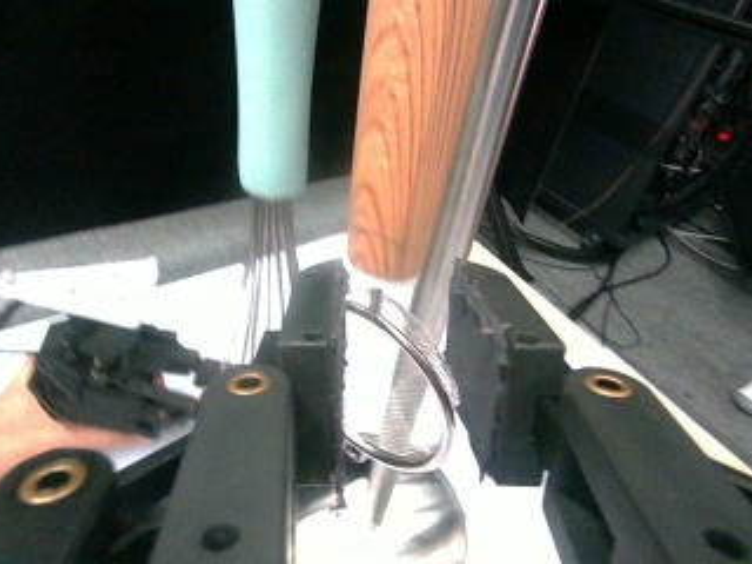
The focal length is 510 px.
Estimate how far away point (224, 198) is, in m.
1.495
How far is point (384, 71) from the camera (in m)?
0.149
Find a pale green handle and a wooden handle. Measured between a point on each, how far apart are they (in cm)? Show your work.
Pale green handle: pixel (276, 41), depth ~ 13.6 cm
Wooden handle: pixel (426, 34), depth ~ 13.6 cm
Difference in the image plane ~ 4.0 cm
Depth difference = 13.6 - 13.6 = 0.0 cm
Distance = sqrt(difference in the image plane**2 + depth difference**2) = sqrt(4.0**2 + 0.0**2) = 4.0 cm
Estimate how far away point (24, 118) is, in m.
1.077
